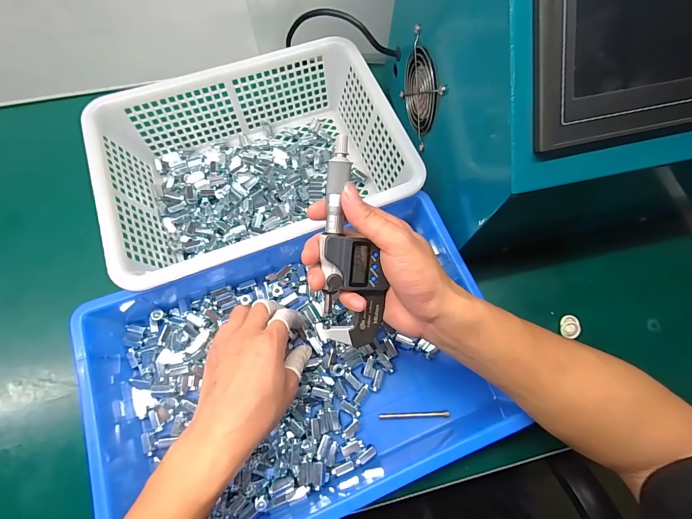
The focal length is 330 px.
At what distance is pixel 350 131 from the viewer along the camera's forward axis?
17.29 inches

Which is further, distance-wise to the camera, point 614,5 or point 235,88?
point 235,88

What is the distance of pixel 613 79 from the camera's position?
0.22m

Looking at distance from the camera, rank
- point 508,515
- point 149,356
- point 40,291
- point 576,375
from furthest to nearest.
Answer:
point 508,515, point 40,291, point 149,356, point 576,375

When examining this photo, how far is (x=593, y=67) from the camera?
0.22 m

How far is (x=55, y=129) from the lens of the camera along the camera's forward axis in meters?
0.41

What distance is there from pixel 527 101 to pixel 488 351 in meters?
0.18

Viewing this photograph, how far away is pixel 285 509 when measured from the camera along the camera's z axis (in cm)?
28.7

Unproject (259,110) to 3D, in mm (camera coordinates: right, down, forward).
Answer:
(-112, -195, 426)

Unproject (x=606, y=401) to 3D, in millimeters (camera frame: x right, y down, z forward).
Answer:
(184, 100, 231)

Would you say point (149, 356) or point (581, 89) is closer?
point (581, 89)

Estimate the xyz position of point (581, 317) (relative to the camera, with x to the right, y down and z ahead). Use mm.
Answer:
(266, 65, 369)

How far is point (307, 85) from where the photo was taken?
1.400 feet

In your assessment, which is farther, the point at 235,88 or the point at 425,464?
the point at 235,88

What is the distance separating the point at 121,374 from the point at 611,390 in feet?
1.41

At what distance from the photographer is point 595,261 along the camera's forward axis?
1.295 feet

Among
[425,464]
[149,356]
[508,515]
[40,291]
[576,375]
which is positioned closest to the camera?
[576,375]

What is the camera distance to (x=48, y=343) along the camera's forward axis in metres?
0.35

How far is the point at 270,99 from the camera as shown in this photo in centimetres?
42.1

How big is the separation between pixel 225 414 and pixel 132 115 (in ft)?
1.14

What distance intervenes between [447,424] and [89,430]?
31.9 centimetres

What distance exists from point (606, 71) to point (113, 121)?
0.46 m

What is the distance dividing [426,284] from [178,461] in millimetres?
211
